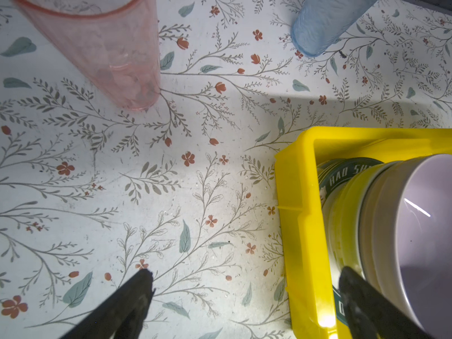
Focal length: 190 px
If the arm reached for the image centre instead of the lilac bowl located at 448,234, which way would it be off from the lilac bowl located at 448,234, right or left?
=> left
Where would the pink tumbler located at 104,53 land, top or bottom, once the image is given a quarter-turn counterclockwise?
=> bottom
